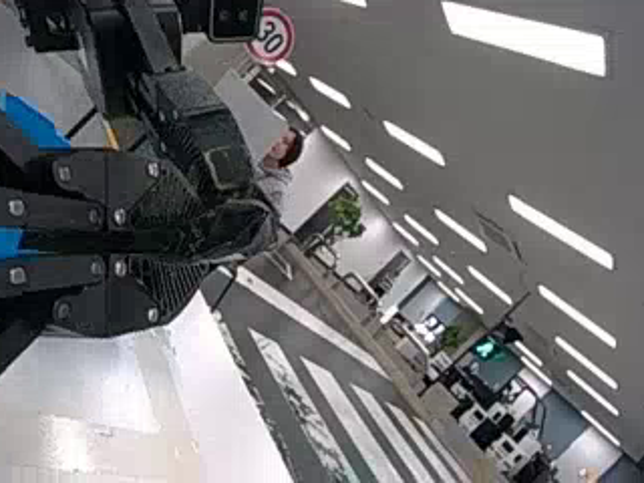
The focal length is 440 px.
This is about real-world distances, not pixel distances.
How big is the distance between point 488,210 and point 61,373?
577.4 cm

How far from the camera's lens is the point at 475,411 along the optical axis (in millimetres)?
8001

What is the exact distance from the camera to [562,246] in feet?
15.246

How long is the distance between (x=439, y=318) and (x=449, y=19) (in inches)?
240.16

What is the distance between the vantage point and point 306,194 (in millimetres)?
8103

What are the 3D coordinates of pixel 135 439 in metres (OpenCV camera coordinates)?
(-0.168, 0.180, 0.402)

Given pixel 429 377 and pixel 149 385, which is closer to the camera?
pixel 149 385

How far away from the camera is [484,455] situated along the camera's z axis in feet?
23.693

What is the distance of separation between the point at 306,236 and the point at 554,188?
488.8 cm

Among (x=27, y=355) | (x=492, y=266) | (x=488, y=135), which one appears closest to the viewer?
(x=27, y=355)

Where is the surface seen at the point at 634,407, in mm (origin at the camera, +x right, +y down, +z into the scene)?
(5299, 2816, 7103)

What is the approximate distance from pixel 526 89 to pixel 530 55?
1.166ft

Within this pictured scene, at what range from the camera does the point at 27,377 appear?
14.39 inches

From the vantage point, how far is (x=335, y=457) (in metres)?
2.706

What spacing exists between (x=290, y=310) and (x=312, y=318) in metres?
0.704

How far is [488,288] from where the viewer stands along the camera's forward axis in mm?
7908

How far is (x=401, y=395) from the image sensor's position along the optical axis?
642.8 cm

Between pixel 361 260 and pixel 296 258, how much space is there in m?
1.188

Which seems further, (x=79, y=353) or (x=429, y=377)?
(x=429, y=377)

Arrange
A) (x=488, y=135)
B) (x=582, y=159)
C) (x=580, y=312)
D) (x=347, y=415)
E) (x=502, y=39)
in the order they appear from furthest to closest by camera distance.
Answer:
(x=580, y=312) > (x=488, y=135) > (x=347, y=415) > (x=582, y=159) > (x=502, y=39)

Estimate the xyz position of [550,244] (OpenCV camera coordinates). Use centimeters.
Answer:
(260.7, 3.4, 485.1)

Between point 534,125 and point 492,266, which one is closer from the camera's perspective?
point 534,125

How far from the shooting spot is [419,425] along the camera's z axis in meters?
5.697
